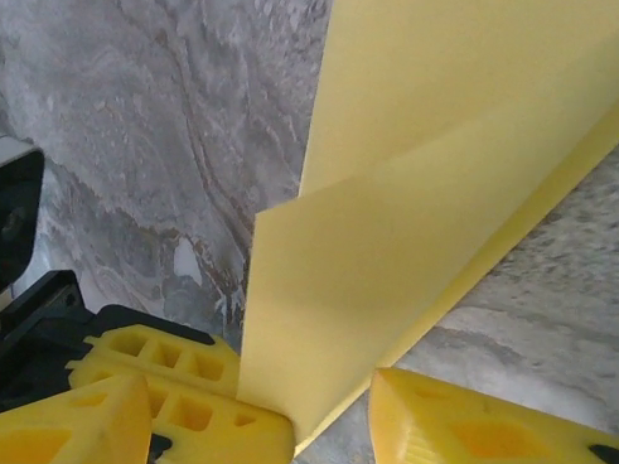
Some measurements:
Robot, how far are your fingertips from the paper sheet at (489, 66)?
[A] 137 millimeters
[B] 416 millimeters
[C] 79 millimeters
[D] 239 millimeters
C
